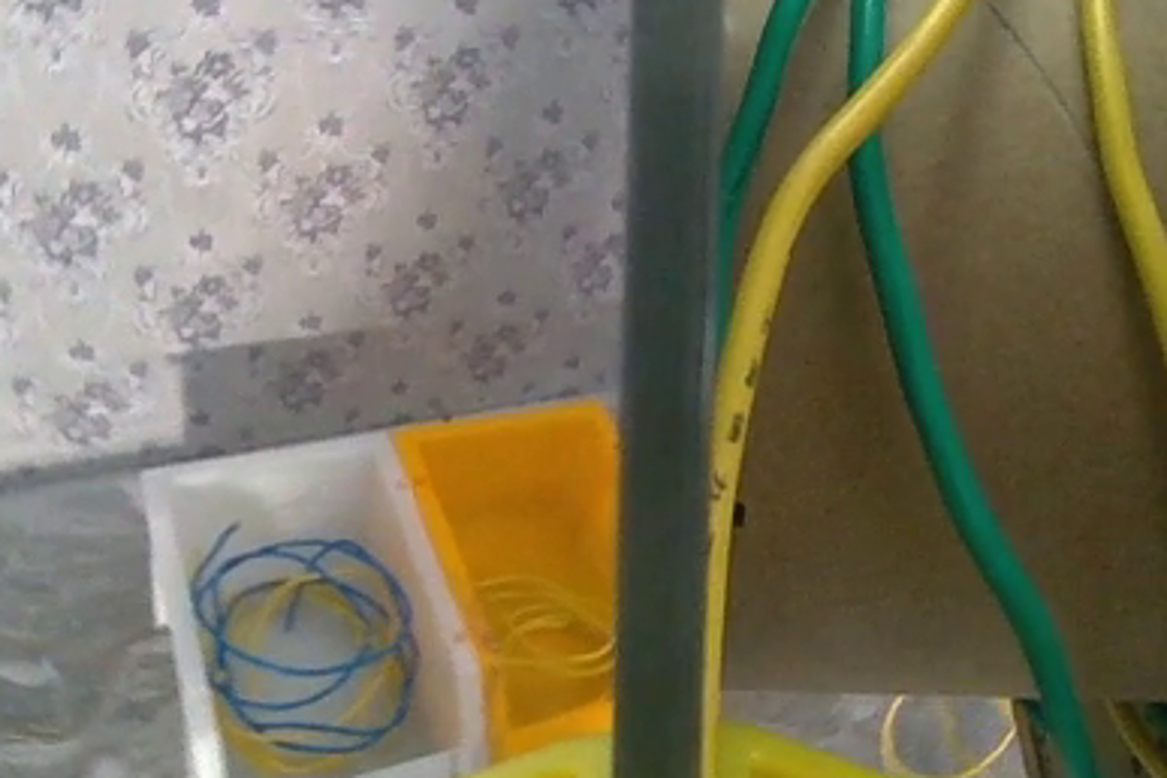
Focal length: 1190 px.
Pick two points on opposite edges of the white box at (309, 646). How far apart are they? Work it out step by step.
Physical size ≈ 12.0 cm
Opposite edges: (178, 675), (455, 614)
Size in the image = √((455 - 178)² + (675 - 614)²) = 284 px
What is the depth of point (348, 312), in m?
0.66
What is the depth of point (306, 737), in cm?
53.8
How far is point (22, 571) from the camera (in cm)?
58.6
